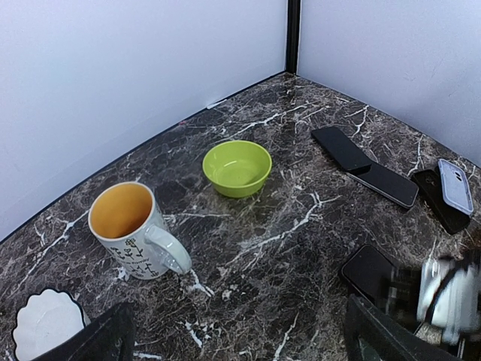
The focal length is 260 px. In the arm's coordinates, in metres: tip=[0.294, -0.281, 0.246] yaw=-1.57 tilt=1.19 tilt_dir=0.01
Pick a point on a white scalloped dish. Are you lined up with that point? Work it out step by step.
White scalloped dish: at (43, 325)
Spot straight below the gripper: below the picture
Error right in the picture ≈ -0.301 m
Error up in the picture ≈ 0.012 m
Picture right, in the arm's axes = (cos(yaw), sin(yaw)) = (cos(-1.57), sin(-1.57)) = (0.001, -1.000)
Picture up, in the arm's axes = (-sin(yaw), cos(yaw)) = (1.000, 0.001)
Move = error right × picture right + error up × picture up = -0.301 × (0.001, -1.000) + 0.012 × (1.000, 0.001) = (0.012, 0.301) m
New position = tip + move = (0.294, -0.281) + (0.012, 0.301) = (0.306, 0.020) m
Length of the move = √(0.012² + 0.301²) = 0.301 m
Lined up (within 0.02 m)? 0.301 ≥ 0.02, so no
